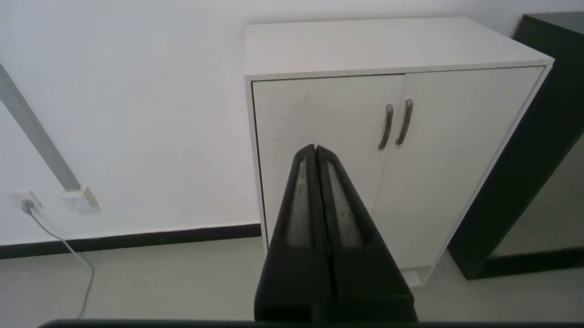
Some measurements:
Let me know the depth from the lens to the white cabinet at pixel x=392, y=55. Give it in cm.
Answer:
56.6 centimetres, roughly.
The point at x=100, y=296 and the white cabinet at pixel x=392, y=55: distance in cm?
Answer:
Roughly 127.6 centimetres.
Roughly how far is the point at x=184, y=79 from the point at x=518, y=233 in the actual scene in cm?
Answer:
They're about 114.6 centimetres apart.
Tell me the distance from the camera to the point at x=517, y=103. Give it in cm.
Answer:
61.5 centimetres.
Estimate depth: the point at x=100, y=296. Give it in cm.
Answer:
The depth is 112.0 centimetres.
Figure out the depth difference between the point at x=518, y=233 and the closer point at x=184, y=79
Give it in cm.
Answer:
The gap is 14.2 centimetres.
